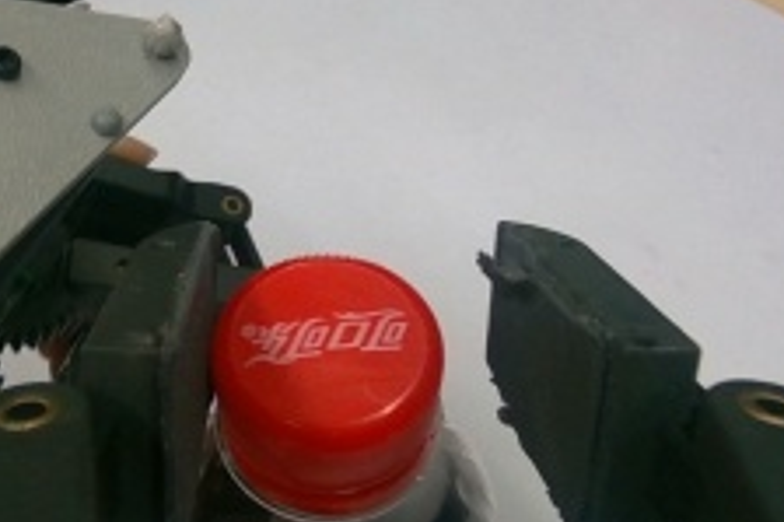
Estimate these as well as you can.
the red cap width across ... 2.6 centimetres
